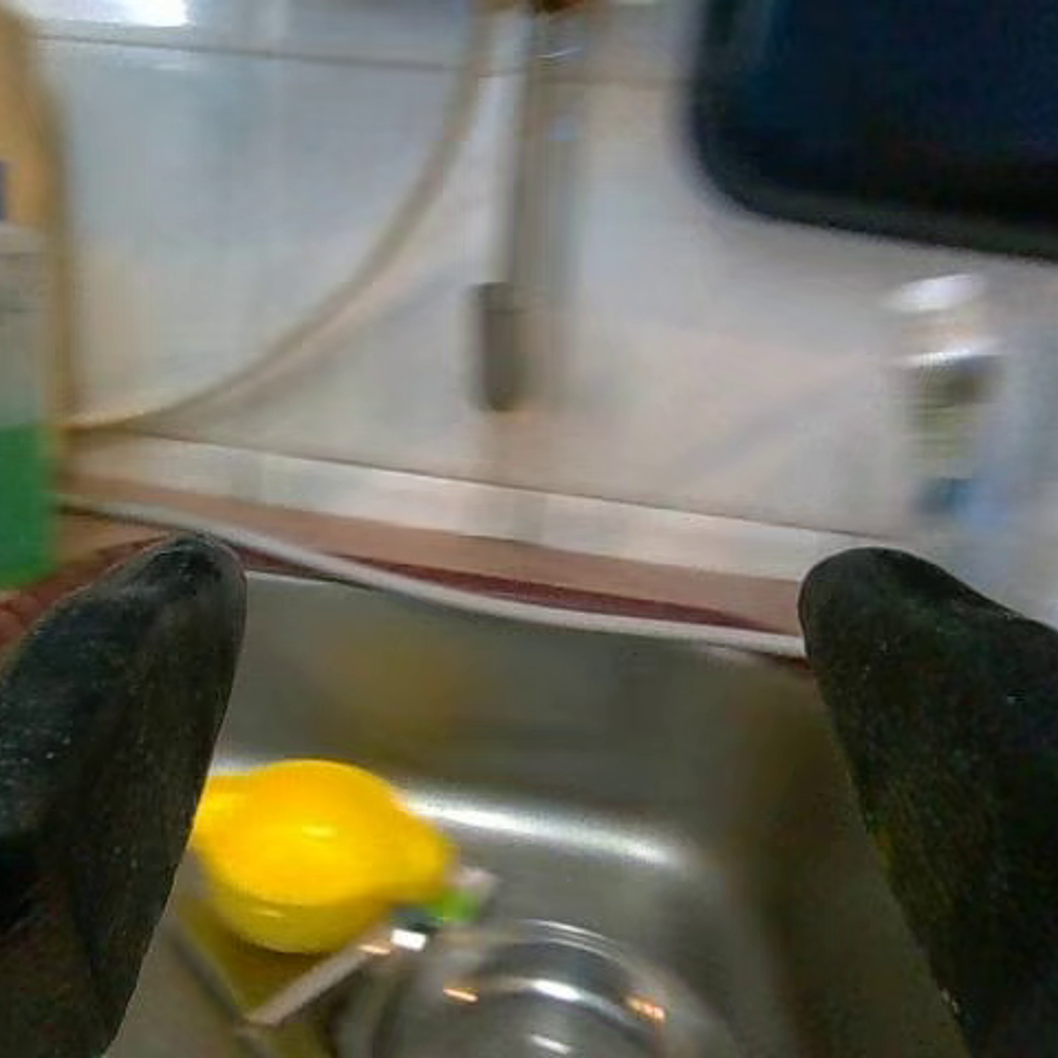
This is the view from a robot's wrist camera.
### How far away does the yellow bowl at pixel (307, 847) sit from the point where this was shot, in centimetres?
47

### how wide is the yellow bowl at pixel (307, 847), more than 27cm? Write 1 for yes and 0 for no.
0

